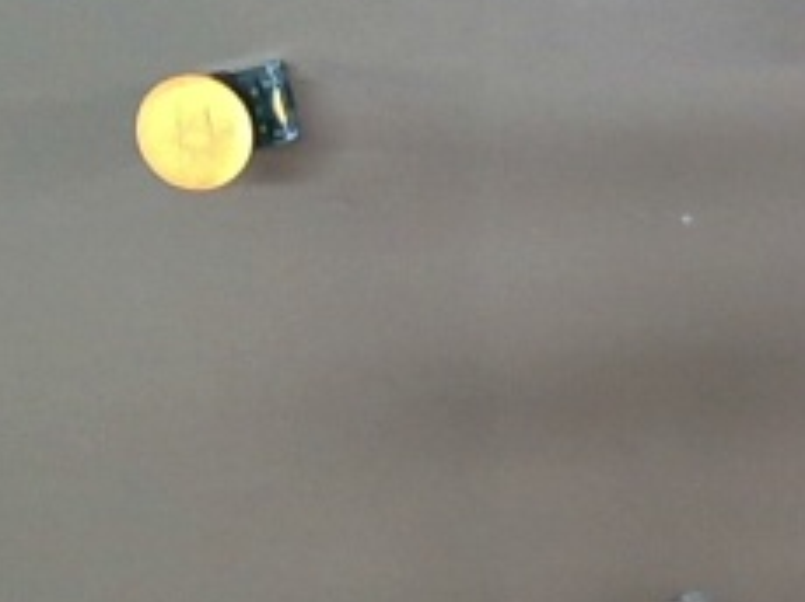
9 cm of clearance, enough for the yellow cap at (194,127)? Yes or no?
yes
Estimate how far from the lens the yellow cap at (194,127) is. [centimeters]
45.4 cm
